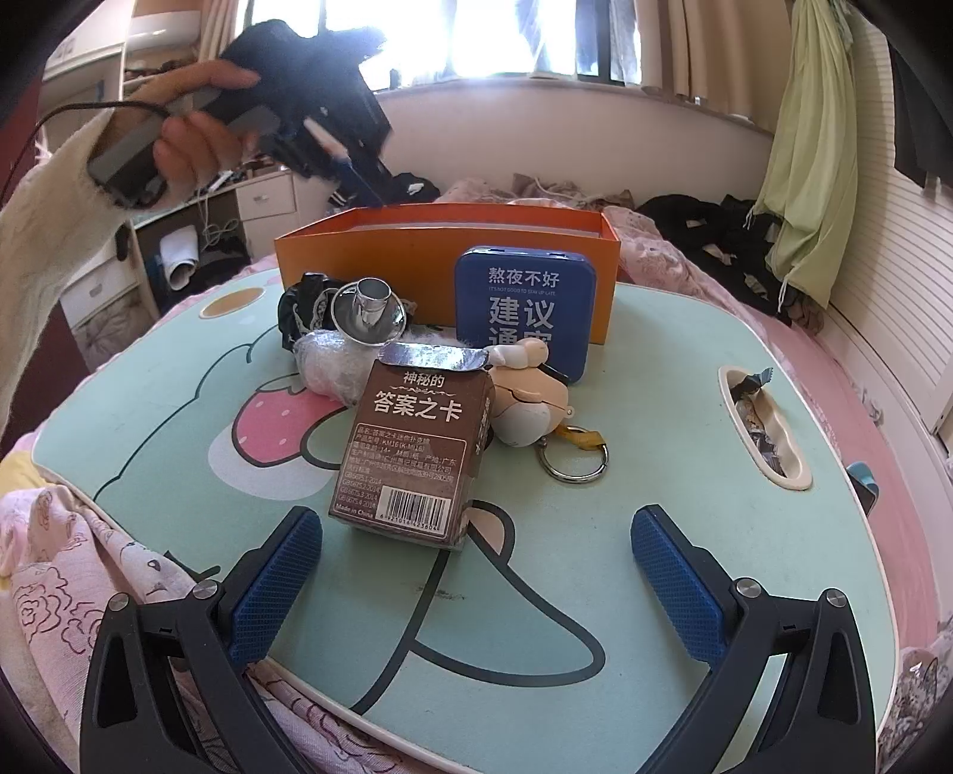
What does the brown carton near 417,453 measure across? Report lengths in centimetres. About 4.5 cm, judging by the image.
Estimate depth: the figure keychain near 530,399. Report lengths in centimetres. Roughly 13.7 cm from the viewpoint.
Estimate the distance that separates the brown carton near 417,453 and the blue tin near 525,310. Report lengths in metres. Looks like 0.095 m.
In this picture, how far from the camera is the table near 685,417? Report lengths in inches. 6.5 in.
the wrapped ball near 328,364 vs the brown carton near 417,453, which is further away That would be the wrapped ball.
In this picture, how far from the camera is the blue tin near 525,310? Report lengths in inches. I'd estimate 6.7 in.
